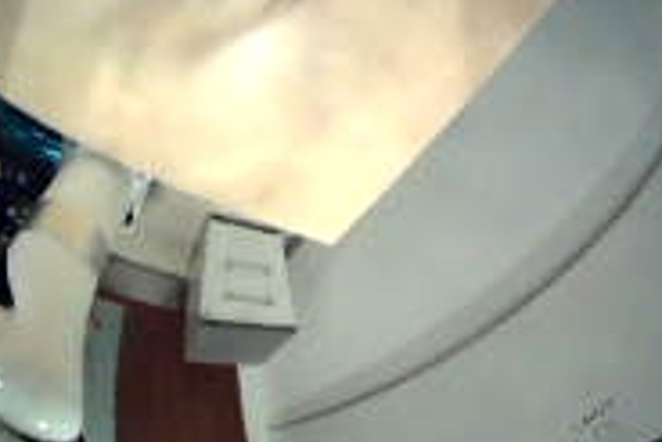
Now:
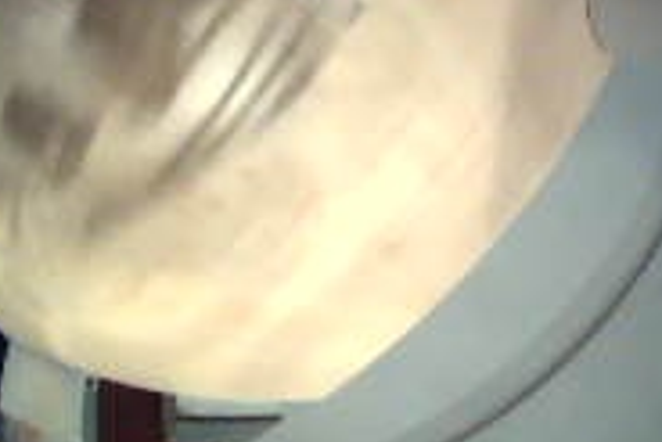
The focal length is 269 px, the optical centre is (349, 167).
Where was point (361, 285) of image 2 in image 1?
[367, 92]
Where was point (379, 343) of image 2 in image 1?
[382, 175]
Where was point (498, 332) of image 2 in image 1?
[499, 243]
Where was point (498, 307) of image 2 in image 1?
[500, 219]
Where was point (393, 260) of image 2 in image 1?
[391, 74]
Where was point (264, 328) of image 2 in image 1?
[295, 118]
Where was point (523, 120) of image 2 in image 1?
out of view
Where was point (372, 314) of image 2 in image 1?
[376, 130]
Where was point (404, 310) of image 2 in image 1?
[403, 139]
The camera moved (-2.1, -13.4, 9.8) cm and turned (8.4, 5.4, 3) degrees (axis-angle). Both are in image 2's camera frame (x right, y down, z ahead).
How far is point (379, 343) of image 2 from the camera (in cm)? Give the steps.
In image 1: (382, 175)
Lens distortion: too large to triangulate
Estimated depth ≈ 27.0 cm
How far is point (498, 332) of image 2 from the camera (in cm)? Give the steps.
In image 1: (499, 243)
Lens distortion: too large to triangulate
Estimated depth ≈ 55.7 cm
